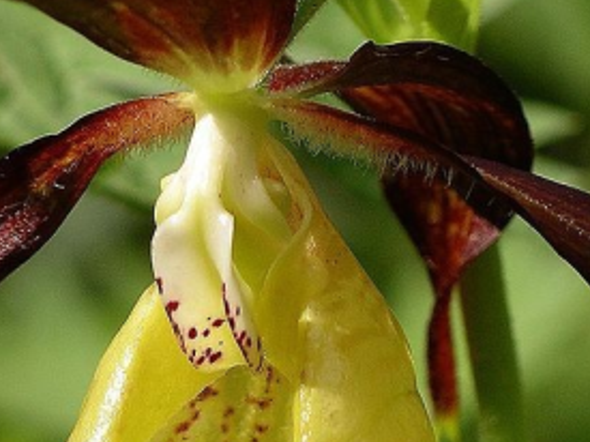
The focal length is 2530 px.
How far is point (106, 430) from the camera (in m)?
0.14
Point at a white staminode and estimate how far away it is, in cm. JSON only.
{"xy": [217, 239], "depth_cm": 13.5}
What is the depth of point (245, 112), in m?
0.14
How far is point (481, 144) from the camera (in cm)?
13.1
